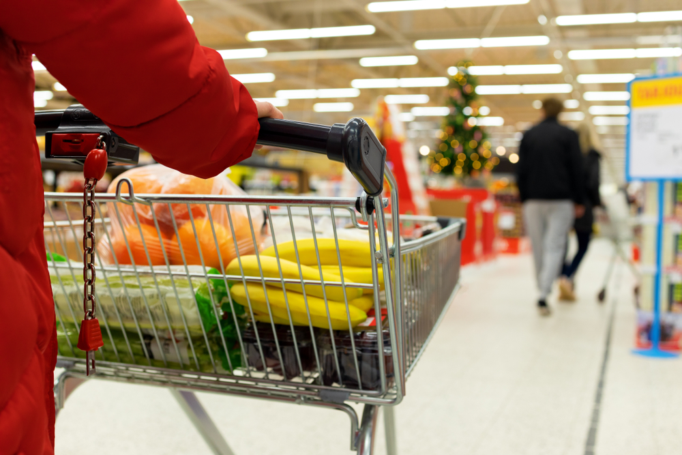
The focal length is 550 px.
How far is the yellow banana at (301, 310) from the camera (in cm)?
95.7
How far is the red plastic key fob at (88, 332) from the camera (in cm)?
68.4
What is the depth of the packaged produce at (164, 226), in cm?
113.1
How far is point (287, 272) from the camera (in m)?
0.958
